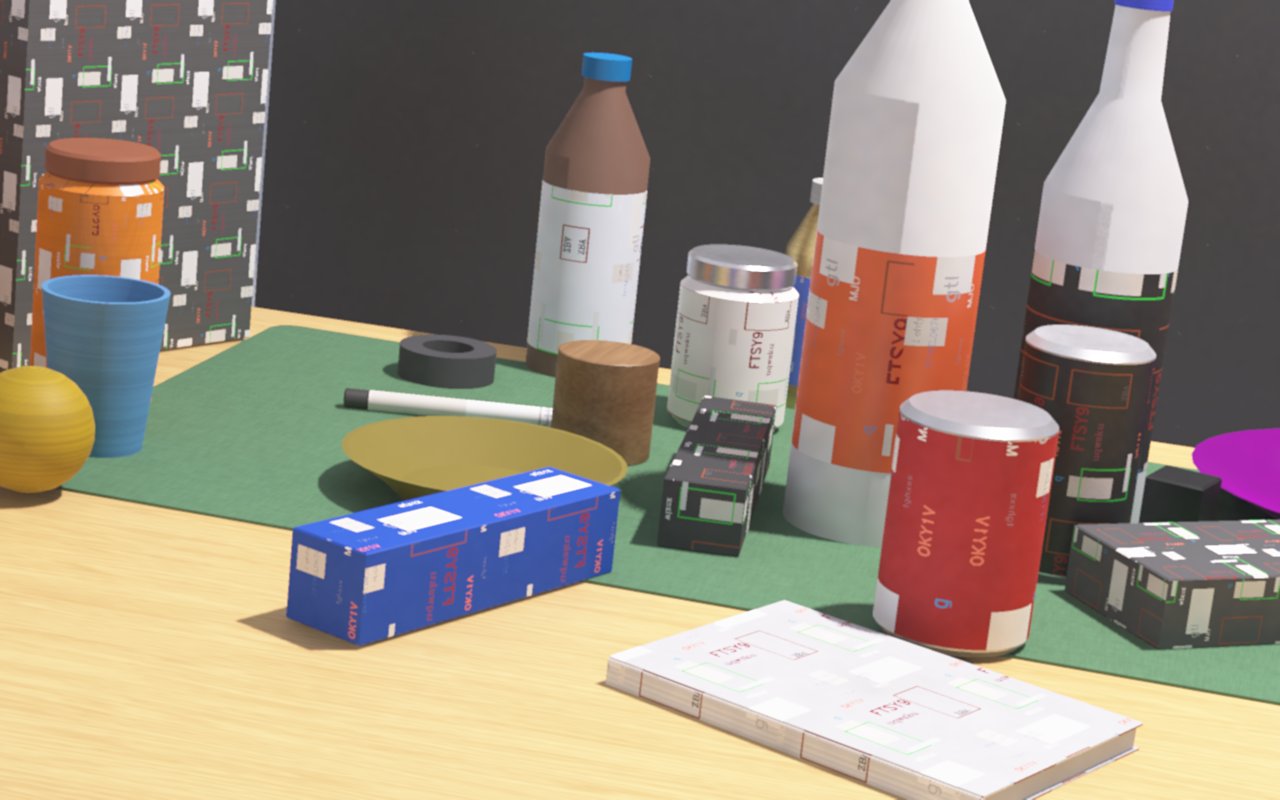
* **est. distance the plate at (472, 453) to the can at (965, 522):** 0.34 m
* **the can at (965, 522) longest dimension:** 0.12 m
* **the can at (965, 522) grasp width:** 0.07 m
